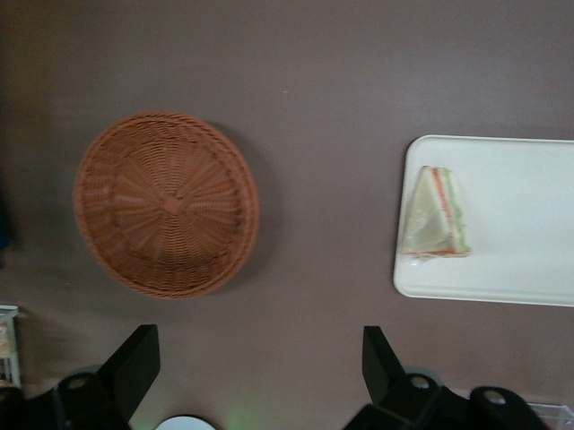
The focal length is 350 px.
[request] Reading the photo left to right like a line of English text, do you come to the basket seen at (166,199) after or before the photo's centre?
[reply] before
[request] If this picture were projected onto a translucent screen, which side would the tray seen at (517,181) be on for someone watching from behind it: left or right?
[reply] left
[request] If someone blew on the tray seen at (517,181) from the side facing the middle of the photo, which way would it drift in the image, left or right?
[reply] right
